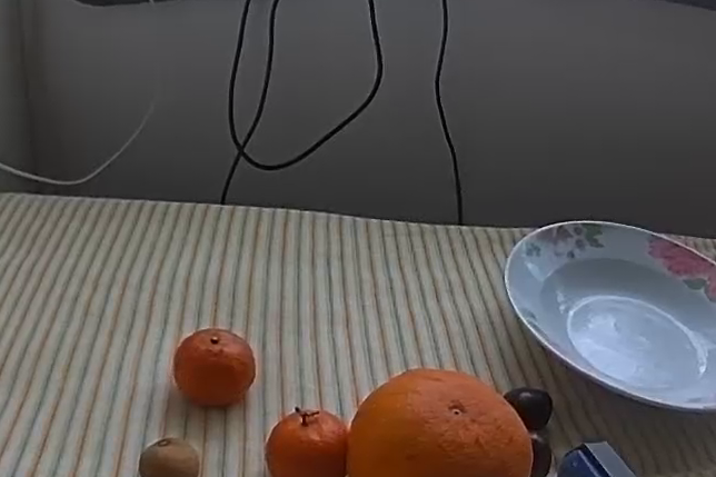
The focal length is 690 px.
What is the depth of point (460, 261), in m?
0.439
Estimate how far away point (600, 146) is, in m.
0.591
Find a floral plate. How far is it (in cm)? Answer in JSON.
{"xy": [618, 300], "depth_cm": 39.6}
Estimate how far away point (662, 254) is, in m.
0.407
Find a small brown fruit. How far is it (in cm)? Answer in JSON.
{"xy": [168, 461], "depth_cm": 27.0}
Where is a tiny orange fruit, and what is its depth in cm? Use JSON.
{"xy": [211, 366], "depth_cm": 31.4}
